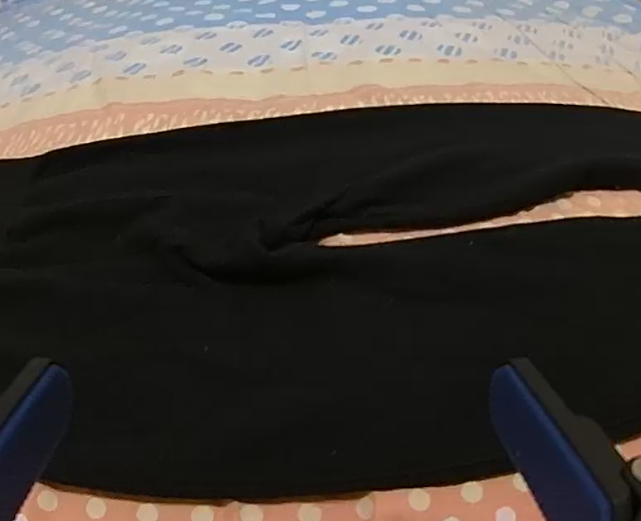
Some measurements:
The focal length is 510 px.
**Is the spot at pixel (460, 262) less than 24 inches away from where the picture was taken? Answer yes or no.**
Yes

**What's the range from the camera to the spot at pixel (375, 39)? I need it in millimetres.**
About 555 millimetres

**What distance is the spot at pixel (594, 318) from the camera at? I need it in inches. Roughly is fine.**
About 9 inches

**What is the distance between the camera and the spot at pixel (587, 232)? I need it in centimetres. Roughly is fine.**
About 27 centimetres

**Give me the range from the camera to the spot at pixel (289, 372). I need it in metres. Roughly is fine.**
About 0.23 metres

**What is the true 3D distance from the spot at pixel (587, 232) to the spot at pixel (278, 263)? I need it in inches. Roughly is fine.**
About 7 inches

